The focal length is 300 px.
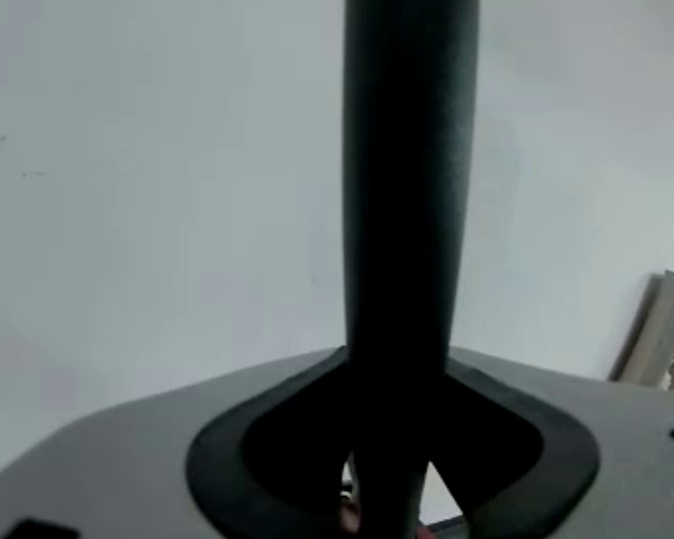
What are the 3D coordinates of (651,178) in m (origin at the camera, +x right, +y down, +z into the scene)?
(0.873, -0.214, 0.532)

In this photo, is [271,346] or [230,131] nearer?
[230,131]

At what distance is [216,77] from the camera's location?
31.4 cm

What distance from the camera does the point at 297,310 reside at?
0.45m

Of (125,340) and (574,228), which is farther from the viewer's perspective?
(574,228)

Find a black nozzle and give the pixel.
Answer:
(412, 158)

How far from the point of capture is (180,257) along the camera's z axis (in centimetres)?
38.7

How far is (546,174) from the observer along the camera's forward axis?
45.1 cm

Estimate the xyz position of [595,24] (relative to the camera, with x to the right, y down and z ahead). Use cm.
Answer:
(54.3, -50.7, 34.9)

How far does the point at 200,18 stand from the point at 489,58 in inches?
16.82

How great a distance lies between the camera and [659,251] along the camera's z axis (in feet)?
2.14

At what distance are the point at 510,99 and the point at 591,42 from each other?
301 mm

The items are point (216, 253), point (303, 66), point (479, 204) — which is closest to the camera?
point (303, 66)

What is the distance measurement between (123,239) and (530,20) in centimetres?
73.4

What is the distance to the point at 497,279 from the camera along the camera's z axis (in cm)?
50.7

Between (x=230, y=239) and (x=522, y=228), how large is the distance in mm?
491

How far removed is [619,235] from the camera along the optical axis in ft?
1.85

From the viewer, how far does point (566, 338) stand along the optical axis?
635mm
